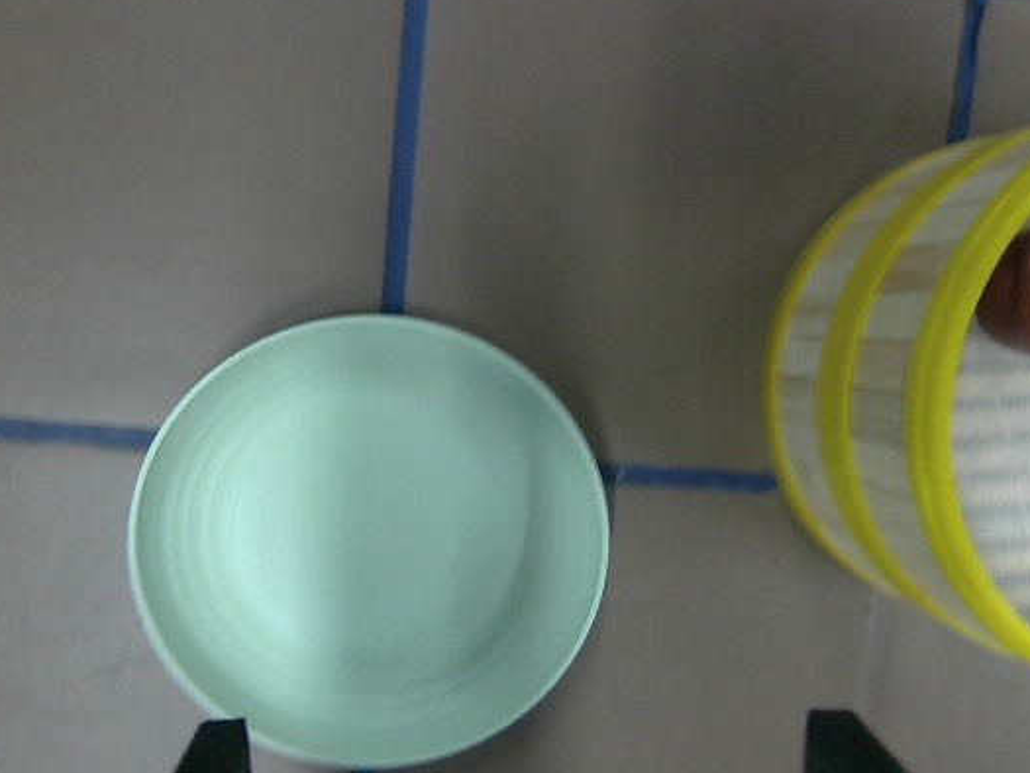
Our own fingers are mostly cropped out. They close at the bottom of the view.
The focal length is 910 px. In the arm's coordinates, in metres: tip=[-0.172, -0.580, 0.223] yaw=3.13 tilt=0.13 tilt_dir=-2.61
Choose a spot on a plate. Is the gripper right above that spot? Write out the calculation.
Plate: at (369, 528)
Spot straight below the gripper: (421, 520)
Offset right in the picture: about -0.024 m
Offset up in the picture: about -0.003 m
Picture right, in the arm's axes = (cos(yaw), sin(yaw)) = (cos(3.13), sin(3.13)) = (-1.000, 0.012)
Picture up, in the arm's axes = (-sin(yaw), cos(yaw)) = (-0.012, -1.000)
Move = offset right * picture right + offset up * picture up = -0.024 * (-1.000, 0.012) + (-0.003) * (-0.012, -1.000) = (0.024, 0.003) m
Target = tip + move = (-0.172, -0.580) + (0.024, 0.003) = (-0.148, -0.577) m
Distance to move = sqrt(0.024^2 + 0.003^2) = 0.024 m
Lined up (within 0.02 m)? 0.024 >= 0.02, so no
